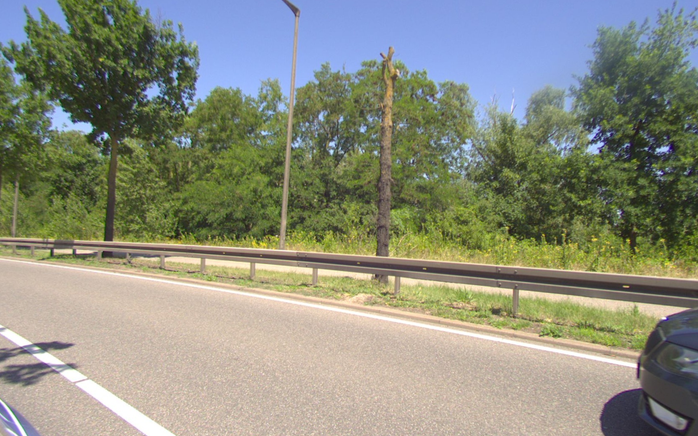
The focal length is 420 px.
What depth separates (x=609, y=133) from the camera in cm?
1743

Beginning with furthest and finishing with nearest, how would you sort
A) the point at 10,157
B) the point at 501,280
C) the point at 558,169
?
the point at 10,157, the point at 558,169, the point at 501,280

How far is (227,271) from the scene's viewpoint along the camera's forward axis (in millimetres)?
11353

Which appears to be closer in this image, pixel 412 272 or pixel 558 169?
pixel 412 272

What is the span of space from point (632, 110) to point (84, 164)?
5033 cm

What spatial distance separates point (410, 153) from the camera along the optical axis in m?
22.7

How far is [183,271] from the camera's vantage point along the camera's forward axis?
38.6 feet

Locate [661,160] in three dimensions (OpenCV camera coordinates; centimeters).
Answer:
(1173, -209, 1571)

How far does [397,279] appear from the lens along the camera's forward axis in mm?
7120

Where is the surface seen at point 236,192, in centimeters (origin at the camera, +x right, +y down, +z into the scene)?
(-655, -145, 2434)

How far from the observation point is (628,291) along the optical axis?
4788mm

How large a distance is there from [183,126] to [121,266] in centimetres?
629

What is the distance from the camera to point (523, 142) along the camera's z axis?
27.1 meters

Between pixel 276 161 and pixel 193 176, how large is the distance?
24.9 feet

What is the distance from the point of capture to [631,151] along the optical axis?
17.1 metres

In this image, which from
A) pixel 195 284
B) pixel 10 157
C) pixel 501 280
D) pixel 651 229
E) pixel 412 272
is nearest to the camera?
pixel 501 280

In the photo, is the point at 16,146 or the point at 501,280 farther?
the point at 16,146

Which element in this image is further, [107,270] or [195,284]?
[107,270]

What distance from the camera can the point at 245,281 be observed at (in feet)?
30.4

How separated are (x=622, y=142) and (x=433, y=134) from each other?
9.50 metres

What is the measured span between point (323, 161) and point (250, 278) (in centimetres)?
1965

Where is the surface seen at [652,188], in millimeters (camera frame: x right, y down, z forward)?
(11207, -1042, 15438)

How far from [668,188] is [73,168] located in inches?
2050
